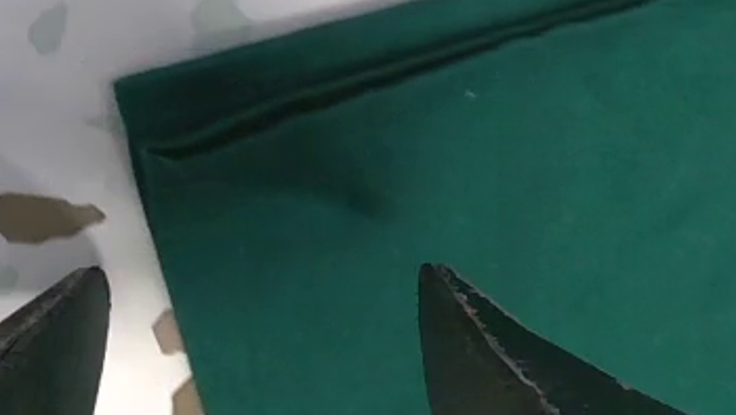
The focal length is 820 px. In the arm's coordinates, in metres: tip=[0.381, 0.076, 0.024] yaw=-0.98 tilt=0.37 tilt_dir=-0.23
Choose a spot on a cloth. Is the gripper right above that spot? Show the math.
Cloth: at (686, 146)
Going straight down, the gripper lands at: (252, 244)
Gap right in the image ≈ 0.097 m
Gap up in the image ≈ 0.005 m
Image right, in the arm's axes = (cos(yaw), sin(yaw)) = (cos(-0.98), sin(-0.98)) = (0.557, -0.830)
Image up, in the arm's axes = (-sin(yaw), cos(yaw)) = (0.830, 0.557)
Move = gap right × image right + gap up × image up = 0.097 × (0.557, -0.830) + 0.005 × (0.830, 0.557) = (0.058, -0.078) m
New position = tip + move = (0.381, 0.076) + (0.058, -0.078) = (0.439, -0.002) m
Distance to move = √(0.058² + (-0.078)²) = 0.097 m
Lined up (within 0.02 m)? 0.097 ≥ 0.02, so no
